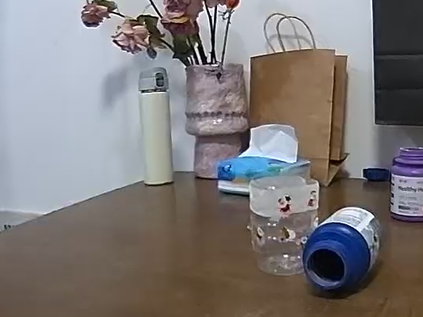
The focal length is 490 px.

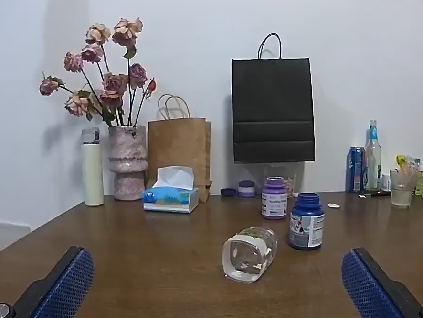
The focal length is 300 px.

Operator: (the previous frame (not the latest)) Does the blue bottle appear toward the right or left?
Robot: Right
